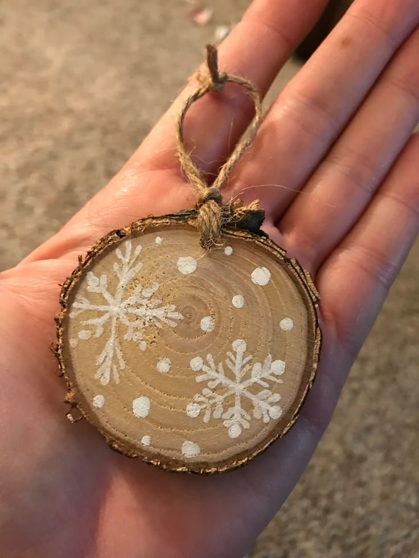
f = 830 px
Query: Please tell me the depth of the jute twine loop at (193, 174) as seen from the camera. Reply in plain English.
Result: The camera depth at the jute twine loop at (193, 174) is 22.4 cm.
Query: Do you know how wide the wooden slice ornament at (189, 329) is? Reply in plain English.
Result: Measured across, the wooden slice ornament at (189, 329) comes to 6.4 cm.
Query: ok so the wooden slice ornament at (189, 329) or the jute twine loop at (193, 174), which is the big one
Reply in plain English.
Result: Going by longest dimension, the larger of the wooden slice ornament at (189, 329) and the jute twine loop at (193, 174) is the wooden slice ornament.
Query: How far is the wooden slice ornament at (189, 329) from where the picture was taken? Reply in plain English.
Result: The depth of the wooden slice ornament at (189, 329) is 20.6 cm.
